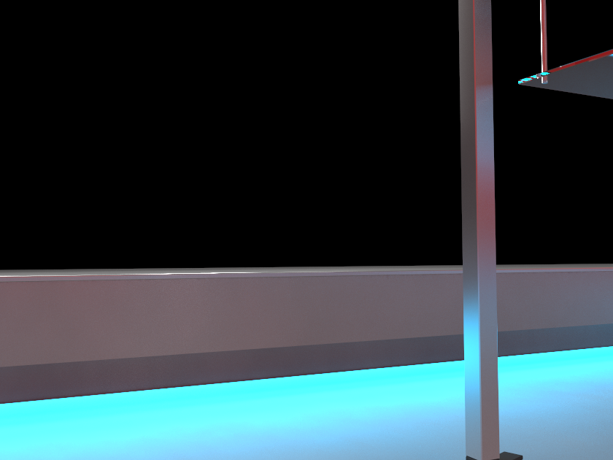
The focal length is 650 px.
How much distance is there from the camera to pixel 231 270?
1.66 m

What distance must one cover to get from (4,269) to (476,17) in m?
1.58

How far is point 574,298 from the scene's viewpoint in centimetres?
171

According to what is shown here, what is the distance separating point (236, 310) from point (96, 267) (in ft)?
2.68

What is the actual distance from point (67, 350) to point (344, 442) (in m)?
0.51

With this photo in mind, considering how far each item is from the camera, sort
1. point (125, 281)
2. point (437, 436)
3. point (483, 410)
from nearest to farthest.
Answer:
point (483, 410)
point (437, 436)
point (125, 281)

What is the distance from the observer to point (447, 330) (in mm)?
1519

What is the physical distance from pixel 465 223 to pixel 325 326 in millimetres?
733

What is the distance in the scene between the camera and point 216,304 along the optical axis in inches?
49.9

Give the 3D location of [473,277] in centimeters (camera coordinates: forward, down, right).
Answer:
(67, 5, 17)

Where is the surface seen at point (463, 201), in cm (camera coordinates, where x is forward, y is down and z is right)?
(69, -3, 17)

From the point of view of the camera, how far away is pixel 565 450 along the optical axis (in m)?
0.95

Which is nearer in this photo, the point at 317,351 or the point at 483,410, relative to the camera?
the point at 483,410

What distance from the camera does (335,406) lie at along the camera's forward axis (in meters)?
1.23

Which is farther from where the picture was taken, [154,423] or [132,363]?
[132,363]

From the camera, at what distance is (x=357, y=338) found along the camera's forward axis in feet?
4.62

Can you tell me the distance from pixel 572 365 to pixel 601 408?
1.64 feet

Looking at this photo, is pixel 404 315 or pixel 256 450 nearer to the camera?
pixel 256 450

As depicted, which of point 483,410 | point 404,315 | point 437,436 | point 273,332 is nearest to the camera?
point 483,410

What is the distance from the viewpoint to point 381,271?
1.44m

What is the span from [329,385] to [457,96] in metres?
1.55

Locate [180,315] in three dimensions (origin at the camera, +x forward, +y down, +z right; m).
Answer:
(1.24, 0.16, -0.24)

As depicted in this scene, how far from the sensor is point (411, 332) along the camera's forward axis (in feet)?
4.83
